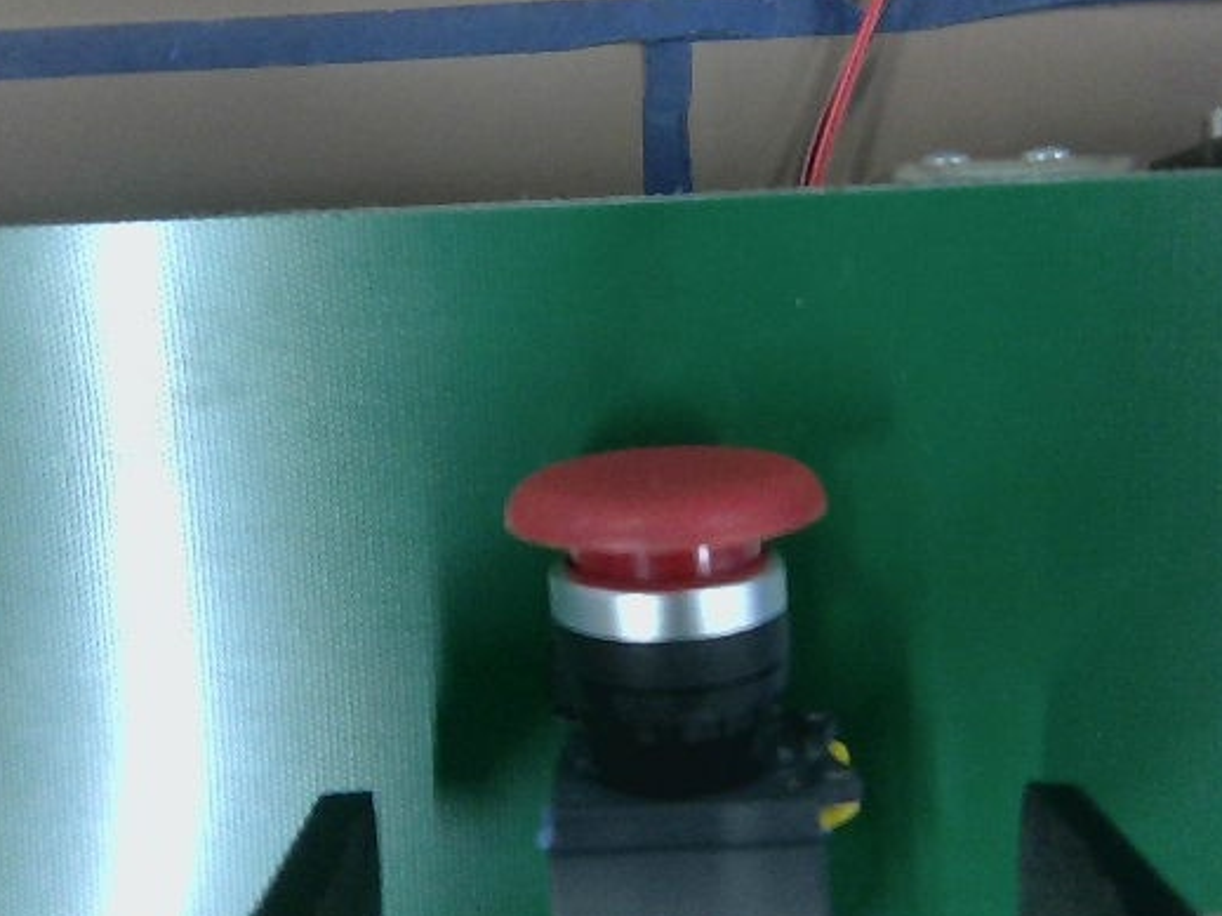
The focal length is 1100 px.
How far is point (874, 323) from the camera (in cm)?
15.2
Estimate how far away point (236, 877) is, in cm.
16.2
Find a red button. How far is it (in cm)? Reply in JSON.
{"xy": [672, 516], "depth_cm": 13.2}
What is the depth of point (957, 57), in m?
0.220
